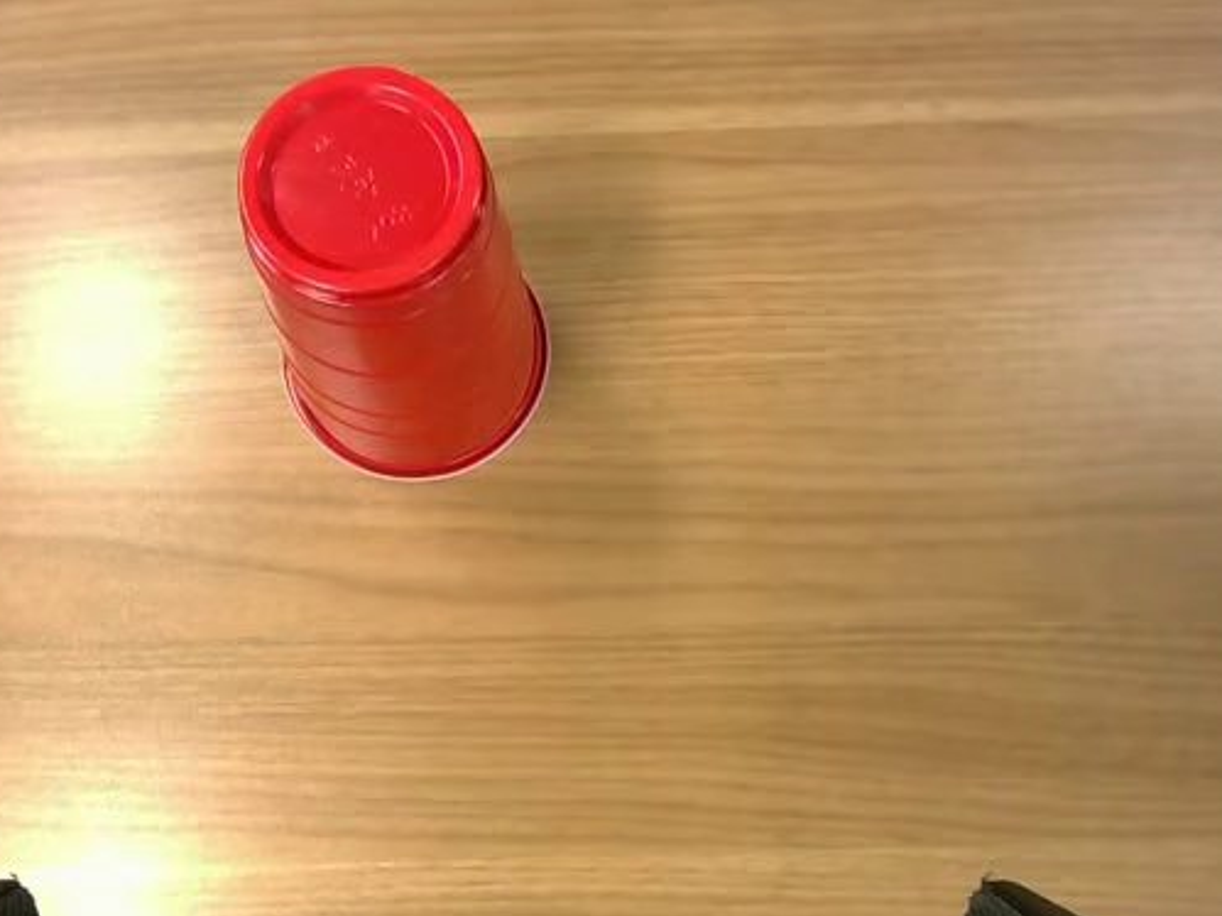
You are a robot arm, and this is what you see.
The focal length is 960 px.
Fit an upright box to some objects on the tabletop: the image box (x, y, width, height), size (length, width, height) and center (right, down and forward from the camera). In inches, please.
red plastic cup: [240, 69, 309, 411], [3.0, 3.0, 4.6], [-2.4, -1.7, 11.6] in

